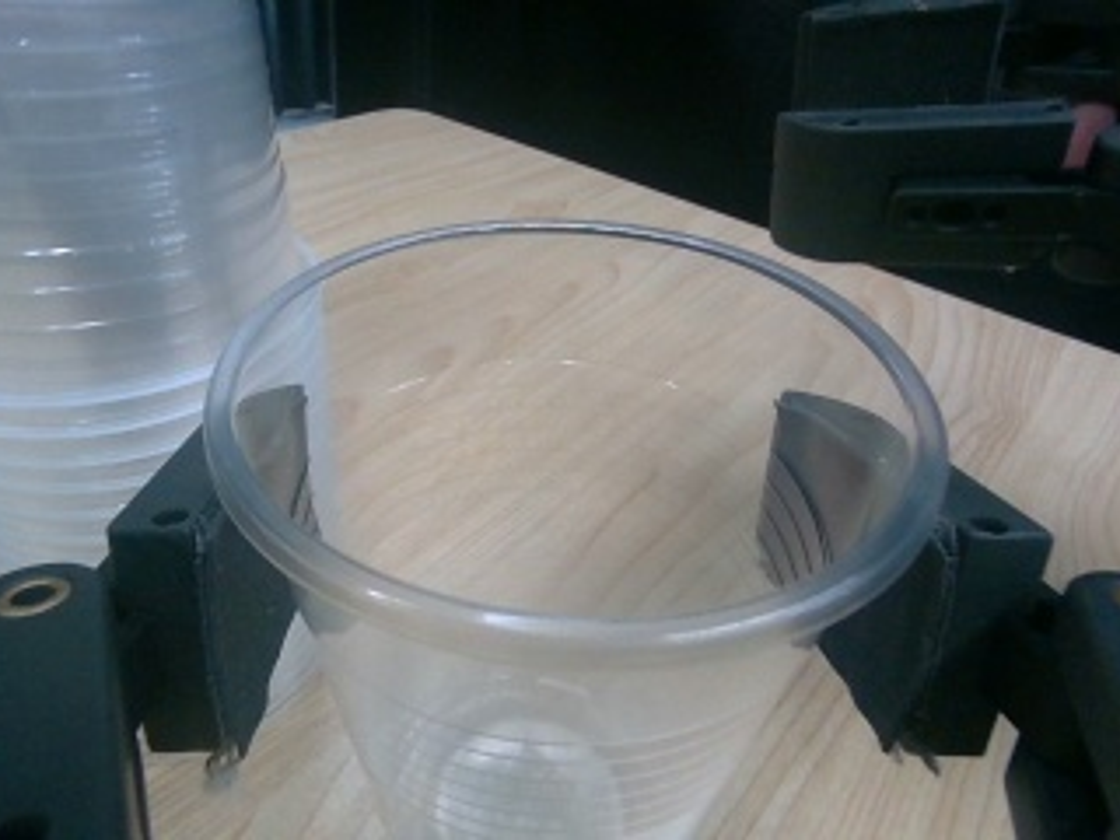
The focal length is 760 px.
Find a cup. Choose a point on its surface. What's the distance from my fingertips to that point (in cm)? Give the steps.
Where the fingertips would meet: pixel (533, 471), depth ≈ 11.4 cm
Cup: pixel (568, 348), depth ≈ 14.0 cm
Forward = object depth - fingertip depth = 14.0 - 11.4 = 2.6 cm
Right of the fingertips ≈ 0.9 cm
Down from the fingertips ≈ -2.1 cm
Total distance = sqrt(forward^2 + right^2 + down^2) = sqrt(2.6^2 + 0.9^2 + (-2.1)^2) = 3.5 cm
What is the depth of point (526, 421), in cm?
15.4
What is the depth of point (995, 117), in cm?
11.1
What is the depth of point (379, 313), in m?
0.12
